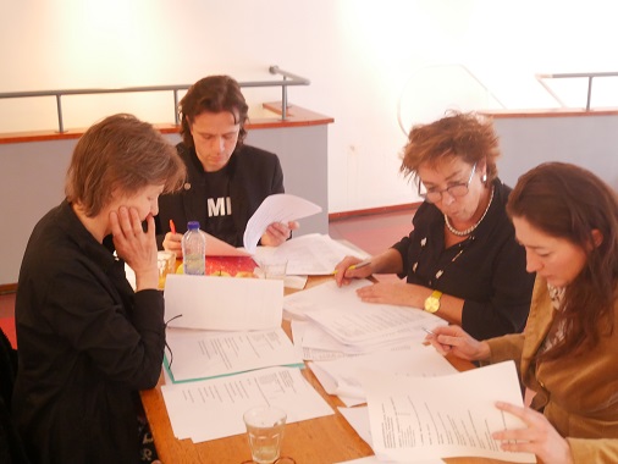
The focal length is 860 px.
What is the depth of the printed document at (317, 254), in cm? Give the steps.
Opposite edges: (254, 254), (367, 254)
True size ≈ 35.5 cm
Apparent size = 367 − 254 = 113 px
Depth = focal length × true size ÷ apparent size = 860 × 35.5 ÷ 113 = 270.2 cm
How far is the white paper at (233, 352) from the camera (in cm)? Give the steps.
Opposite edges: (164, 355), (302, 355)
True size ≈ 32.6 cm
Apparent size = 302 − 164 = 138 px
Depth = focal length × true size ÷ apparent size = 860 × 32.6 ÷ 138 = 203.2 cm
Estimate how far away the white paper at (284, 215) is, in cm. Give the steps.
Opposite edges: (244, 248), (317, 204)
True size ≈ 26.7 cm
Apparent size = √((317 − 244)² + (248 − 204)²) = 85 px
Depth = focal length × true size ÷ apparent size = 860 × 26.7 ÷ 85 = 270.1 cm
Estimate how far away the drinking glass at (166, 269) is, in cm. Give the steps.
Opposite edges: (163, 250), (163, 289)
True size ≈ 11.0 cm
Apparent size = 289 − 250 = 39 px
Depth = focal length × true size ÷ apparent size = 860 × 11.0 ÷ 39 = 242.6 cm
